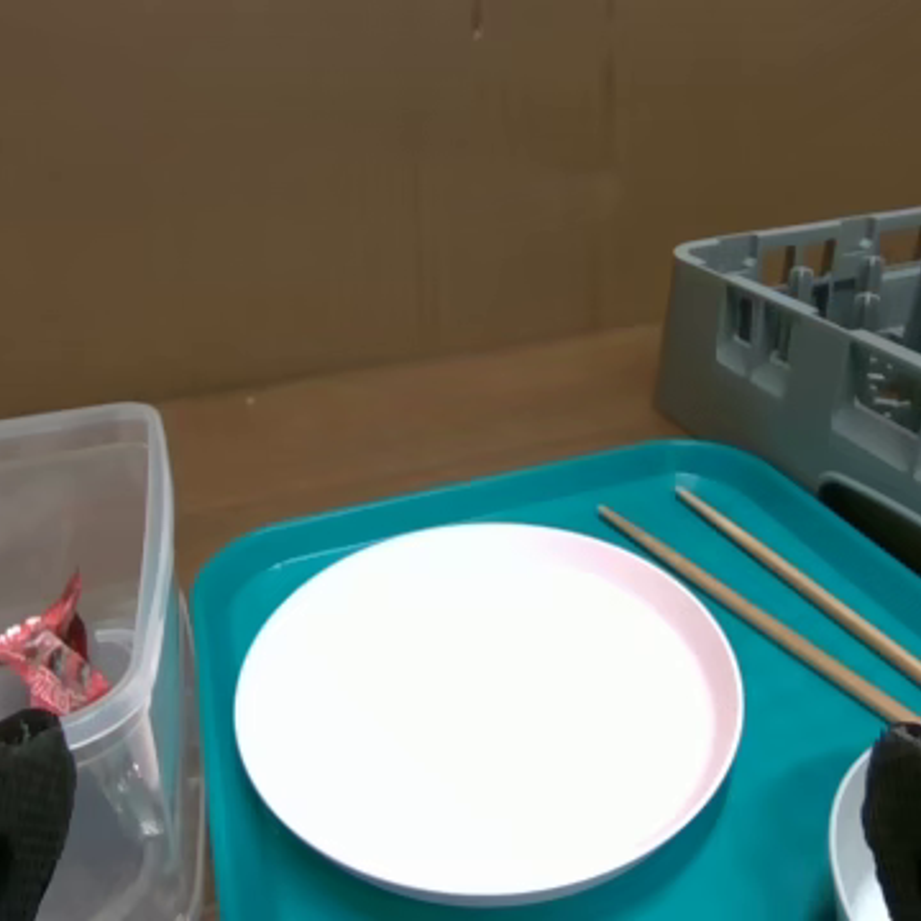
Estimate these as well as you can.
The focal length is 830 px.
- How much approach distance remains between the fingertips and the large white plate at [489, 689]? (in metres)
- 0.182 metres.
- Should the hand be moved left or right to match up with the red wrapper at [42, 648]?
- Left.
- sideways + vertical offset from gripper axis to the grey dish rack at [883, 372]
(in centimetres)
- Right 19.0 centimetres, down 5.8 centimetres.
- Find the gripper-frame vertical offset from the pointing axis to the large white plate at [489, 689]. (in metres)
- Down 0.149 metres.
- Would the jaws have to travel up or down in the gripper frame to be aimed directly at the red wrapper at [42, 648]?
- Down.
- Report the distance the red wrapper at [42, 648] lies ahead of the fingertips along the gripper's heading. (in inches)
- 6.1 inches.
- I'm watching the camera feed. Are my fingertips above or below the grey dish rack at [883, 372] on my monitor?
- Below.
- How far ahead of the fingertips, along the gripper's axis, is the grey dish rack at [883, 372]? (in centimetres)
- 29.2 centimetres.
